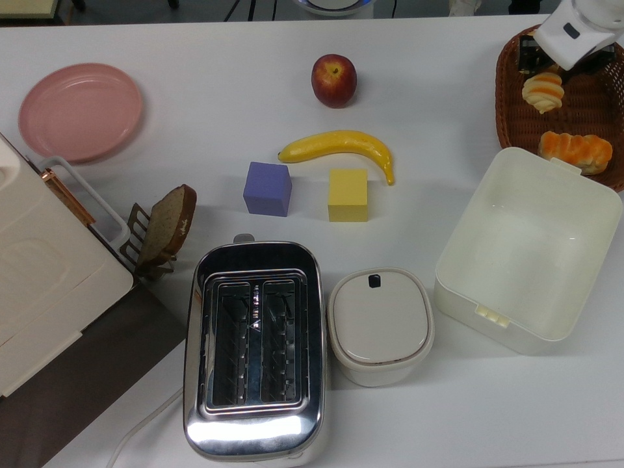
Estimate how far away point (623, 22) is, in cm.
68.7
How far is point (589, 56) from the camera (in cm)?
77.9
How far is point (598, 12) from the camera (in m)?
0.678
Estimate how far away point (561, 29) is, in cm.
70.9
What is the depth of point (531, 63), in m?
0.872
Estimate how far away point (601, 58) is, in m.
0.837
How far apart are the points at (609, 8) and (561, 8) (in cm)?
6.3
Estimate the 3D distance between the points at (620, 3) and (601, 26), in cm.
4.9
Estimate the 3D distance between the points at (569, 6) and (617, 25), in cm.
6.3
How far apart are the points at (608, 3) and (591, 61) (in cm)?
22.9
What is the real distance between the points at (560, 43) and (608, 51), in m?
0.161
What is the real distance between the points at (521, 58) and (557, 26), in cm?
13.4
